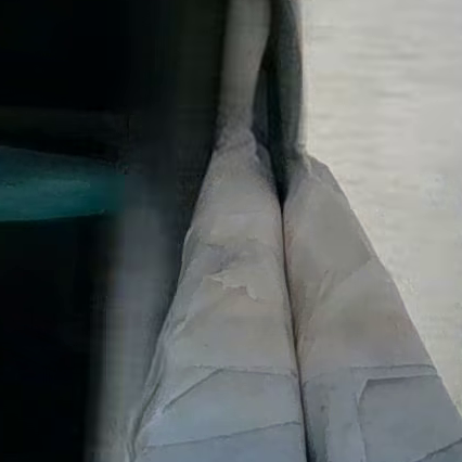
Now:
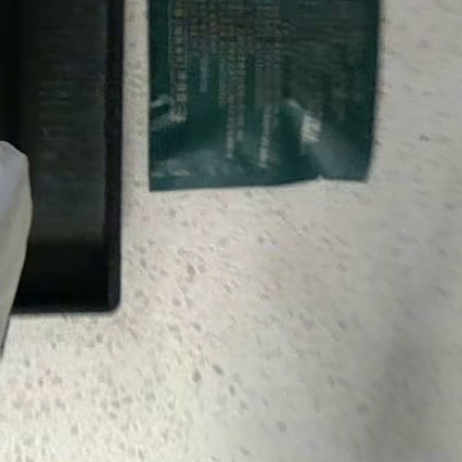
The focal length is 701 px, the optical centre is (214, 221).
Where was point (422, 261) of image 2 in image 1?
out of view
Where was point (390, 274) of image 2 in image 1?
out of view
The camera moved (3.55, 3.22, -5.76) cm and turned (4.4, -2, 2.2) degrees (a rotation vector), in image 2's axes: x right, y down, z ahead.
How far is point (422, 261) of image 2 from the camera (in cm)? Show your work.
Match in image 1: out of view, so can't triangulate
Depth ≈ 26.4 cm
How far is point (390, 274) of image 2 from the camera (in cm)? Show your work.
Match in image 1: out of view, so can't triangulate
Depth ≈ 26.3 cm
